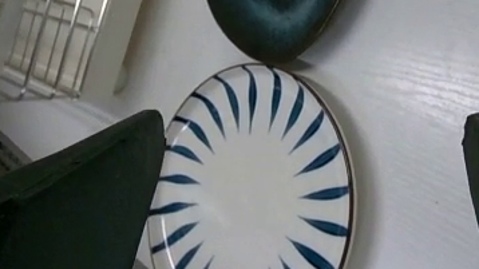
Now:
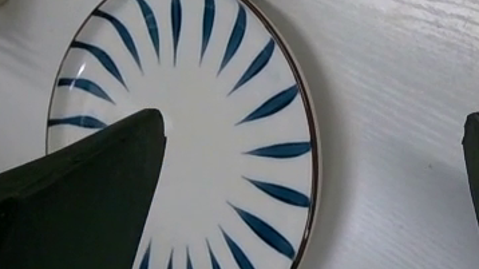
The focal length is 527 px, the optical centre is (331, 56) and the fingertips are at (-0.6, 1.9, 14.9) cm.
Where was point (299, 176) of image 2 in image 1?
[339, 213]
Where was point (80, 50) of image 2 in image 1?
[179, 123]
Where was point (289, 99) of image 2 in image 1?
[334, 154]
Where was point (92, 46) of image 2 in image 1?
[189, 120]
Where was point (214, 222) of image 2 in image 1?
[276, 253]
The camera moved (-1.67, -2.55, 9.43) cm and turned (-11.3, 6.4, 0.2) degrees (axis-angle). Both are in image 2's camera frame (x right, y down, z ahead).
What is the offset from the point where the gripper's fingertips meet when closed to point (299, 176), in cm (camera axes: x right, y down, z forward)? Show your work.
Same point in image 1: (339, 213)
Lens distortion: small
Without the rotation = (339, 213) rotated by (11.3, -6.4, -0.2) degrees = (281, 105)
Parallax in y = 105 − 176 = -71 px
Pixels from centre = 105 − 56 = 49 px
Depth = (focal length × move down − pixels from centre × move ahead) / parallax = (527 × (-2.55) − 49 × 9.43) / (-71) = (-1343.85 − 462.07) / (-71) = -1805.92 / (-71) = 25.4 cm
Right of the camera = (x − centre x) × depth / focal length = (299 − 331) × 25.4 / 527 = -1.5 cm
Down from the camera = (y − centre y) × depth / focal length = (176 − 56) × 25.4 / 527 = 5.8 cm
Offset = (right, down, depth) − fingertips = (-1.5, 5.8, 25.4) − (-0.6, 1.9, 14.9) = (-0.9, 3.9, 10.5) cm
Between the fingers? no
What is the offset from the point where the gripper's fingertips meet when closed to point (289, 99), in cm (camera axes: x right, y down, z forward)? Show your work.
Same point in image 1: (334, 154)
Lens distortion: small
Without the rotation = (334, 154) rotated by (11.3, -6.4, -0.2) degrees = (275, 49)
Parallax in y = 49 − 99 = -50 px
Pixels from centre = 49 − 56 = -7 px
Depth = (focal length × move down − pixels from centre × move ahead) / parallax = (527 × (-2.55) − (-7) × 9.43) / (-50) = (-1343.85 − (-66.01)) / (-50) = -1277.84 / (-50) = 25.6 cm
Right of the camera = (x − centre x) × depth / focal length = (289 − 331) × 25.6 / 527 = -2.0 cm
Down from the camera = (y − centre y) × depth / focal length = (99 − 56) × 25.6 / 527 = 2.1 cm
Offset = (right, down, depth) − fingertips = (-2.0, 2.1, 25.6) − (-0.6, 1.9, 14.9) = (-1.4, 0.2, 10.7) cm
Between the fingers? no
